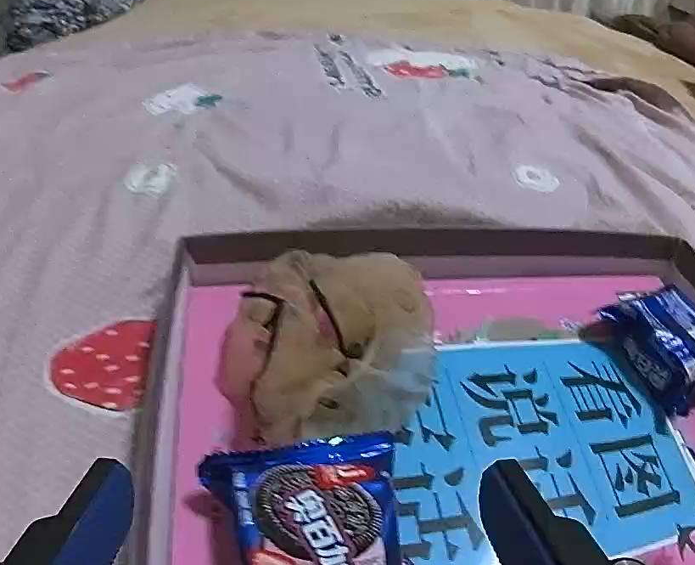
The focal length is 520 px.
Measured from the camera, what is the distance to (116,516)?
9.3 cm

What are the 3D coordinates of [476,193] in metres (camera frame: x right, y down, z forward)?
(0.087, -0.060, 0.343)

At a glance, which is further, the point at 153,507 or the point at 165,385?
the point at 165,385

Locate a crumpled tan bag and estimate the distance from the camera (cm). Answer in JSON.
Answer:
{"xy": [329, 355], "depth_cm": 18.6}

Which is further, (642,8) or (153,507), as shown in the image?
(642,8)

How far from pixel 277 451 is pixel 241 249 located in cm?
11.5

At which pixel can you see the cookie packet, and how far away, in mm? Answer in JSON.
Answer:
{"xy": [333, 546], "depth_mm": 141}

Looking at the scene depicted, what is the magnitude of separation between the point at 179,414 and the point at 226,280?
8.0 cm

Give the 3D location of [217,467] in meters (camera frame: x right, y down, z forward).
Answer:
(-0.042, 0.060, 0.160)

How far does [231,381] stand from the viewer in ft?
0.667

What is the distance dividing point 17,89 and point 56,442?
481 mm

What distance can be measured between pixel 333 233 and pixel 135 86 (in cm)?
33.8

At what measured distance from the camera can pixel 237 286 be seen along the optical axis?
0.258 metres

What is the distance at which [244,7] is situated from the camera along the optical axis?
0.932 metres

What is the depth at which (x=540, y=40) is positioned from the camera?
0.894m

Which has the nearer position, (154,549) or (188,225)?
(154,549)

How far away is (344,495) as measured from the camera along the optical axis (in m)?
0.156

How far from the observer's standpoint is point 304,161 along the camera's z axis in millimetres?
354

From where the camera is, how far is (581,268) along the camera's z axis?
0.944 feet
